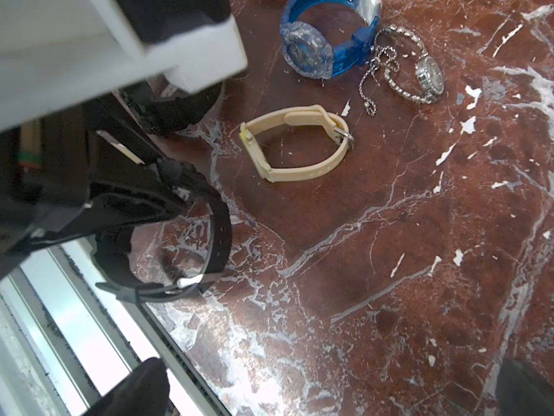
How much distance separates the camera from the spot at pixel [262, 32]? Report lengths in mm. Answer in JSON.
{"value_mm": 270}
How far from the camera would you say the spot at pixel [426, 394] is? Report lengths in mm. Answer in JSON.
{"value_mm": 177}
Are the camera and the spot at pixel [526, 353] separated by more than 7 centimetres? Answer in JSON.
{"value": true}
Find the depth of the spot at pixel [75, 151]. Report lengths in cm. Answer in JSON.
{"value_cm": 13.6}
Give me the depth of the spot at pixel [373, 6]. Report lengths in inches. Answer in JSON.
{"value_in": 8.9}
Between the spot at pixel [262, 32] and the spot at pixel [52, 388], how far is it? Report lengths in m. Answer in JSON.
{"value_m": 0.268}
